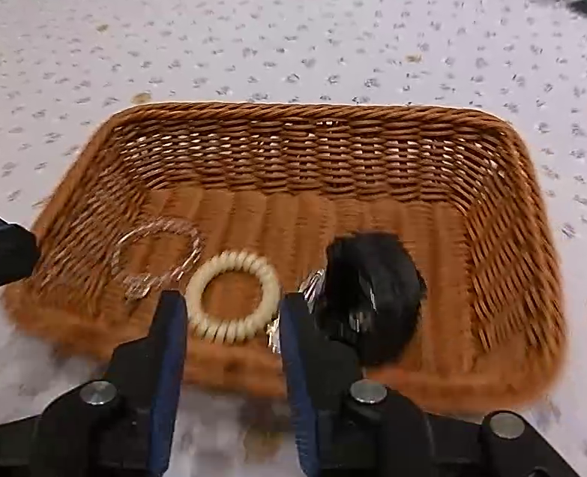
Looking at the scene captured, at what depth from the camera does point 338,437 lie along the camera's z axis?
0.077 metres

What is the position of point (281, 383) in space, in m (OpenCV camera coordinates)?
(-0.004, 0.060, 0.183)

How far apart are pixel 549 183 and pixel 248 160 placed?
24.2cm

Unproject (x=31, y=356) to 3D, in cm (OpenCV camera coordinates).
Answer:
(-15.8, 7.8, 24.6)

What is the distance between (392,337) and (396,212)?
0.429ft

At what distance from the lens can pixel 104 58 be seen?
49.4 centimetres

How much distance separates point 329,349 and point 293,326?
0.011 metres

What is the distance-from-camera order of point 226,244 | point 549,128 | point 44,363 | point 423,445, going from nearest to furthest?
point 423,445
point 44,363
point 226,244
point 549,128

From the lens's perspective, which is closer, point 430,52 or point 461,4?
point 430,52

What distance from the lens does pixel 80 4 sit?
63.5 cm

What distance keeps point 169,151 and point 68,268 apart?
0.386 feet

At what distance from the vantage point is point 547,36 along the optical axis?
0.470 m

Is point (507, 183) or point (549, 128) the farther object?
point (549, 128)

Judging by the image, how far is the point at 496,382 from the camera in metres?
0.173

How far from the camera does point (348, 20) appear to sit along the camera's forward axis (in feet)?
1.695

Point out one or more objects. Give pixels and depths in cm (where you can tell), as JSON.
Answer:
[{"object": "shallow wicker basket", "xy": [498, 229], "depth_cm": 25.5}, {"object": "black band", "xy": [375, 296]}, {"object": "cream coiled ring", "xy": [234, 294]}, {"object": "clear bead bracelet", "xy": [161, 251]}, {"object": "bed", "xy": [311, 19], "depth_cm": 52.0}]

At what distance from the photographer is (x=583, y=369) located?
0.740ft

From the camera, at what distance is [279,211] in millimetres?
312
